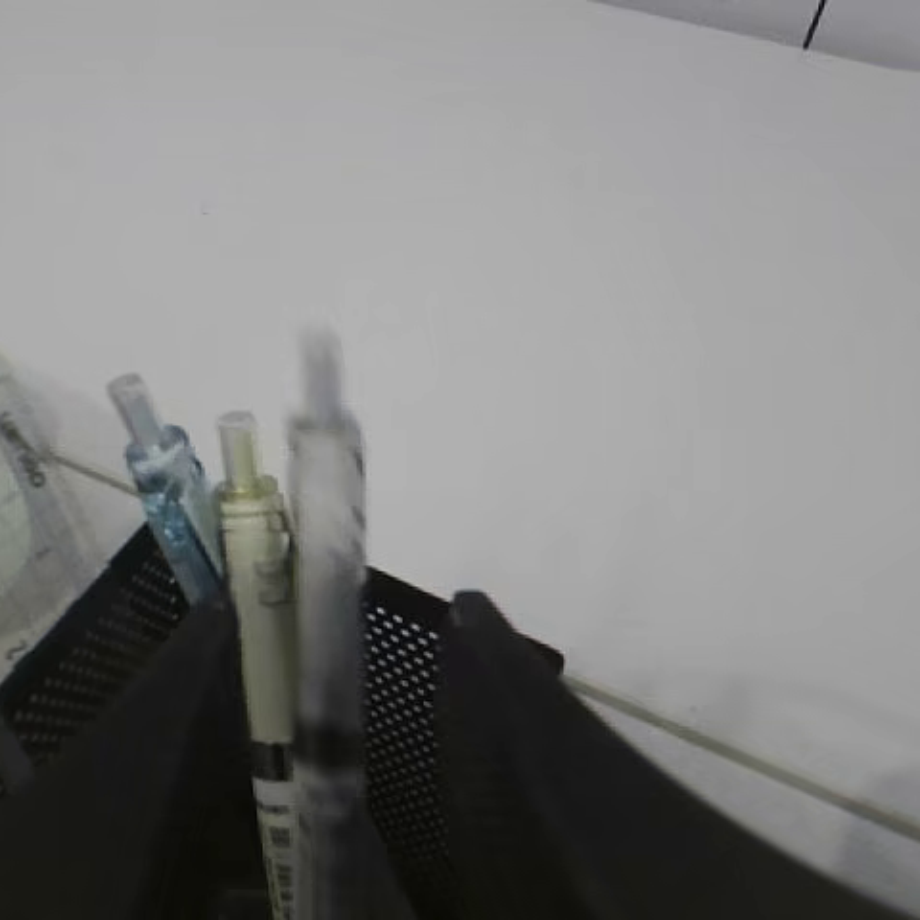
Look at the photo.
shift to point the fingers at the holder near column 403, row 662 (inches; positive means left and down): -0.5, 1.1
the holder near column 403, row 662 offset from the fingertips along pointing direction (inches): 1.1
